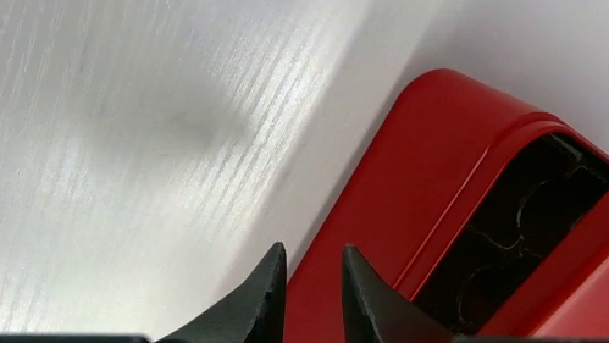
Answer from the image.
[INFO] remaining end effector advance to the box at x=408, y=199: 0.03 meters
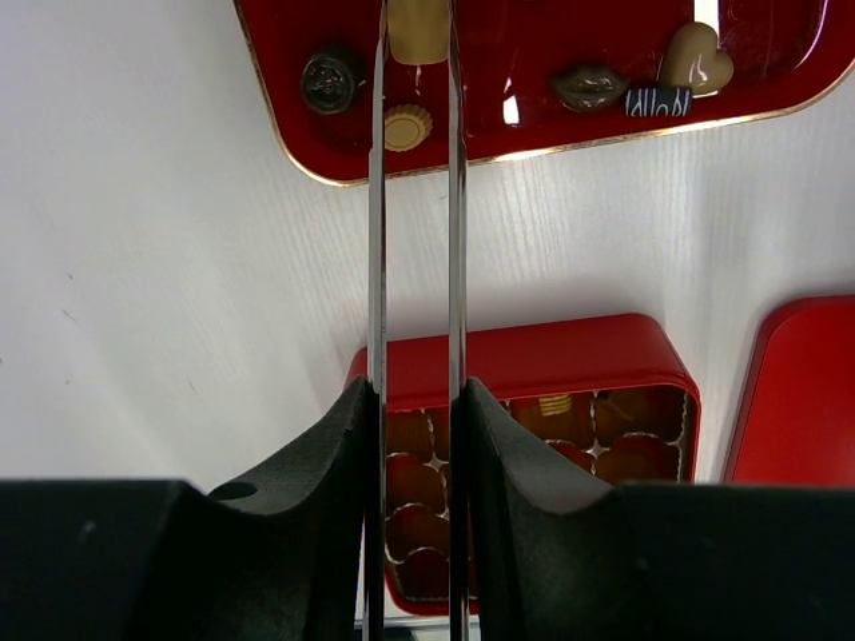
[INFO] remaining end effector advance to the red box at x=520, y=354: 0.08 meters
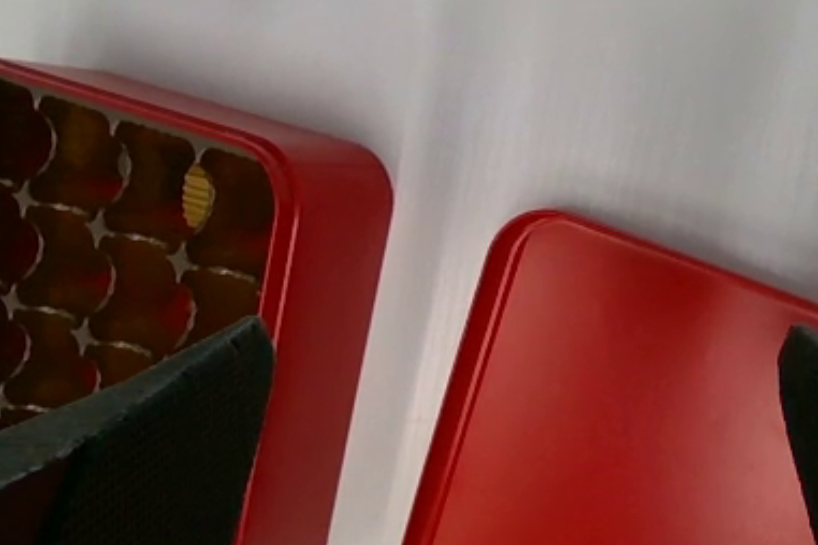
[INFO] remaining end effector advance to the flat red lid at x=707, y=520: 0.02 meters
